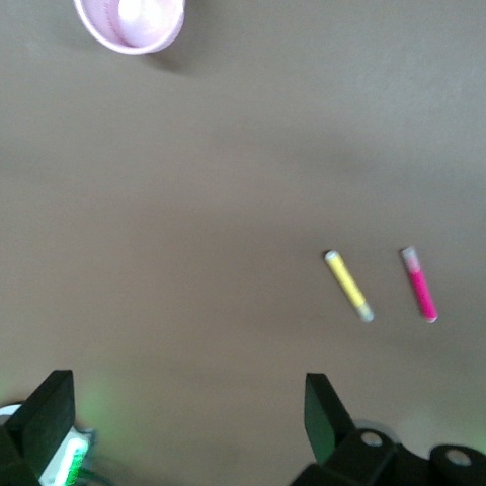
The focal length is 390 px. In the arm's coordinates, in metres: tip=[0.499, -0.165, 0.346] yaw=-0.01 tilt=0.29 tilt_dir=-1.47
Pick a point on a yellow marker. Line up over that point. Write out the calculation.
Yellow marker: pixel (334, 260)
Spot straight below the gripper: (196, 193)
Offset right in the picture ≈ 0.184 m
Offset up in the picture ≈ -0.096 m
Picture right, in the arm's axes = (cos(yaw), sin(yaw)) = (cos(-0.01), sin(-0.01)) = (1.000, -0.010)
Picture up, in the arm's axes = (-sin(yaw), cos(yaw)) = (0.010, 1.000)
Move = offset right · picture right + offset up · picture up = 0.184 · (1.000, -0.010) + (-0.096) · (0.010, 1.000) = (0.183, -0.098) m
Goal = tip + move = (0.499, -0.165) + (0.183, -0.098) = (0.682, -0.263) m
Distance to move = √(0.183² + (-0.098)²) = 0.208 m
Lined up to begin with (within 0.02 m)? 0.208 ≥ 0.02, so no
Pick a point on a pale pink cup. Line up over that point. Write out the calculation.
Pale pink cup: pixel (129, 25)
Spot straight below the gripper: (196, 193)
Offset right in the picture ≈ -0.063 m
Offset up in the picture ≈ 0.183 m
Picture right, in the arm's axes = (cos(yaw), sin(yaw)) = (cos(-0.01), sin(-0.01)) = (1.000, -0.010)
Picture up, in the arm's axes = (-sin(yaw), cos(yaw)) = (0.010, 1.000)
Move = offset right · picture right + offset up · picture up = -0.063 · (1.000, -0.010) + 0.183 · (0.010, 1.000) = (-0.061, 0.184) m
Goal = tip + move = (0.499, -0.165) + (-0.061, 0.184) = (0.438, 0.019) m
Distance to move = √((-0.061)² + 0.184²) = 0.194 m
Lined up to begin with (within 0.02 m)? 0.194 ≥ 0.02, so no
